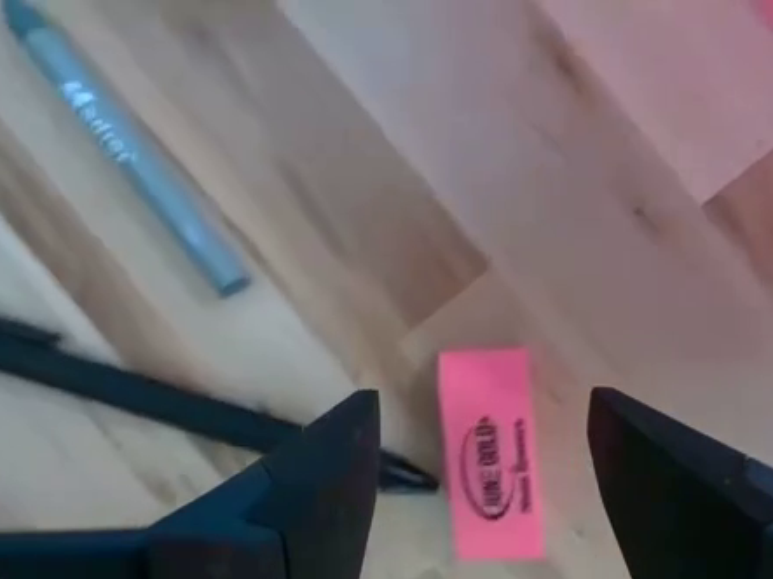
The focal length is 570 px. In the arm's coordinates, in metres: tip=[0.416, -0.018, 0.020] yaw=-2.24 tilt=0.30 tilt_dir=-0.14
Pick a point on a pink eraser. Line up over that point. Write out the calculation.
Pink eraser: at (487, 456)
Going straight down, the gripper lands at: (499, 384)
Gap right in the image ≈ -0.002 m
Gap up in the image ≈ -0.017 m
Image right, in the arm's axes = (cos(yaw), sin(yaw)) = (cos(-2.24), sin(-2.24)) = (-0.620, -0.784)
Image up, in the arm's axes = (-sin(yaw), cos(yaw)) = (0.784, -0.620)
Move = gap right × image right + gap up × image up = -0.002 × (-0.620, -0.784) + (-0.017) × (0.784, -0.620) = (-0.012, 0.012) m
New position = tip + move = (0.416, -0.018) + (-0.012, 0.012) = (0.404, -0.006) m
Distance to move = √((-0.012)² + 0.012²) = 0.017 m
Already lined up (within 0.02 m)? 0.017 < 0.02, so yes
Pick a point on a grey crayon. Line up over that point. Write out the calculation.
Grey crayon: at (123, 149)
Going straight down, the gripper lands at: (499, 384)
Gap right in the image ≈ -0.088 m
Gap up in the image ≈ 0.054 m
Image right, in the arm's axes = (cos(yaw), sin(yaw)) = (cos(-2.24), sin(-2.24)) = (-0.620, -0.784)
Image up, in the arm's axes = (-sin(yaw), cos(yaw)) = (0.784, -0.620)
Move = gap right × image right + gap up × image up = -0.088 × (-0.620, -0.784) + 0.054 × (0.784, -0.620) = (0.097, 0.036) m
New position = tip + move = (0.416, -0.018) + (0.097, 0.036) = (0.513, 0.018) m
Distance to move = √(0.097² + 0.036²) = 0.103 m
Already lined up (within 0.02 m)? 0.103 ≥ 0.02, so no
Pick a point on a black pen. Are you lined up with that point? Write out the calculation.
Black pen: at (131, 393)
Going straight down, the gripper lands at: (499, 384)
Gap right in the image ≈ -0.090 m
Gap up in the image ≈ -0.005 m
Image right, in the arm's axes = (cos(yaw), sin(yaw)) = (cos(-2.24), sin(-2.24)) = (-0.620, -0.784)
Image up, in the arm's axes = (-sin(yaw), cos(yaw)) = (0.784, -0.620)
Move = gap right × image right + gap up × image up = -0.090 × (-0.620, -0.784) + (-0.005) × (0.784, -0.620) = (0.052, 0.074) m
New position = tip + move = (0.416, -0.018) + (0.052, 0.074) = (0.468, 0.056) m
Distance to move = √(0.052² + 0.074²) = 0.090 m
Lined up (within 0.02 m)? 0.090 ≥ 0.02, so no
